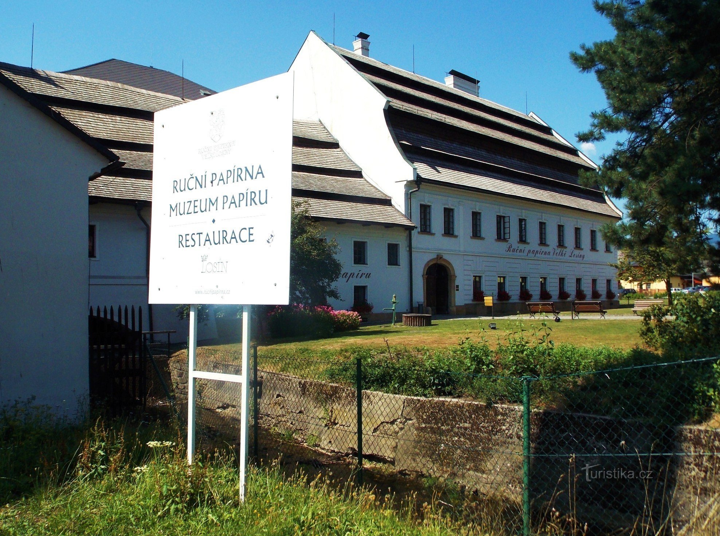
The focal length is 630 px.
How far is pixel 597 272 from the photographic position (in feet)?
140

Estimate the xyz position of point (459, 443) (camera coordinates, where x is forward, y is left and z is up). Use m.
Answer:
(8.76, -1.39, -2.46)

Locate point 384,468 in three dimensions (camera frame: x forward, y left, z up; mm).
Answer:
(9742, -382, -3106)

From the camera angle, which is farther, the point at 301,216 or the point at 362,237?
the point at 362,237

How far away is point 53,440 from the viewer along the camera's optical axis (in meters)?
7.00

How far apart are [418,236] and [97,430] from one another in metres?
24.1

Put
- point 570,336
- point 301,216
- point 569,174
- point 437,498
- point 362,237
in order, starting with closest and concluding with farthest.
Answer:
point 437,498 < point 570,336 < point 301,216 < point 362,237 < point 569,174

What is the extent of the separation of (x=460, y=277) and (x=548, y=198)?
937 centimetres

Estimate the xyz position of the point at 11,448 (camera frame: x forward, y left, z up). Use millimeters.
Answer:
(6488, 3600, -1865)

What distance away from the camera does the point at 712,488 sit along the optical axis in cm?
628

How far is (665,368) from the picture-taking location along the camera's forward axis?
313 inches

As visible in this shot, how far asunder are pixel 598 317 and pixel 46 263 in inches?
878

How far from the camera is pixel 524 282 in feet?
119

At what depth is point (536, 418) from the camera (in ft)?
25.8

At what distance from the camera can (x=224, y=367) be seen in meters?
12.7

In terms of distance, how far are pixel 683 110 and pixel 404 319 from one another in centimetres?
1350

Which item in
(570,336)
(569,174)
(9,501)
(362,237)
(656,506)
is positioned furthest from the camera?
(569,174)

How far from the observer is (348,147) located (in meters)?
32.4

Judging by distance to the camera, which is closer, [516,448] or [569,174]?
[516,448]

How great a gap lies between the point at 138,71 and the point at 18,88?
3346 cm

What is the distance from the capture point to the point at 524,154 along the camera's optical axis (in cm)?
3903

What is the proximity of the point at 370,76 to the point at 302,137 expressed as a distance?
485 cm

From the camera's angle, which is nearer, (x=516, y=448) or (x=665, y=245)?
(x=516, y=448)
